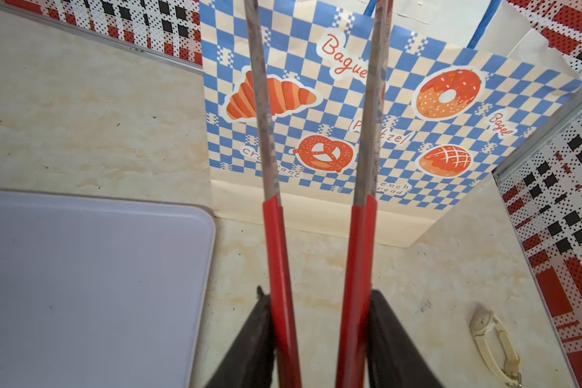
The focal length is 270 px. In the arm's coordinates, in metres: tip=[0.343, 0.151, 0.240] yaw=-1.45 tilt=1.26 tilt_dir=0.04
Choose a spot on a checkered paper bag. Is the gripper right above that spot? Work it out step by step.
Checkered paper bag: pixel (467, 102)
Where the gripper would land: (317, 314)
Error right in the image ≈ 0.113 m
Error up in the image ≈ 0.143 m
Image right, in the arm's axes = (cos(yaw), sin(yaw)) = (cos(-1.45), sin(-1.45)) = (0.121, -0.993)
Image up, in the arm's axes = (-sin(yaw), cos(yaw)) = (0.993, 0.121)
Move = error right × image right + error up × image up = 0.113 × (0.121, -0.993) + 0.143 × (0.993, 0.121) = (0.156, -0.095) m
New position = tip + move = (0.343, 0.151) + (0.156, -0.095) = (0.499, 0.056) m
Length of the move = √(0.156² + (-0.095)²) = 0.183 m
Lined up (within 0.02 m)? 0.183 ≥ 0.02, so no
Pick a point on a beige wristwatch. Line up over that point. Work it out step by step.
Beige wristwatch: pixel (486, 321)
Where the gripper would land: (317, 314)
Error right in the image ≈ 0.266 m
Error up in the image ≈ 0.072 m, after correcting for the viewing angle (in raw pixels, the point is below the landing spot)
Image right, in the arm's axes = (cos(yaw), sin(yaw)) = (cos(-1.45), sin(-1.45)) = (0.121, -0.993)
Image up, in the arm's axes = (-sin(yaw), cos(yaw)) = (0.993, 0.121)
Move = error right × image right + error up × image up = 0.266 × (0.121, -0.993) + 0.072 × (0.993, 0.121) = (0.104, -0.255) m
New position = tip + move = (0.343, 0.151) + (0.104, -0.255) = (0.447, -0.104) m
Length of the move = √(0.104² + (-0.255)²) = 0.275 m
Lined up before the move (within 0.02 m)? 0.275 ≥ 0.02, so no
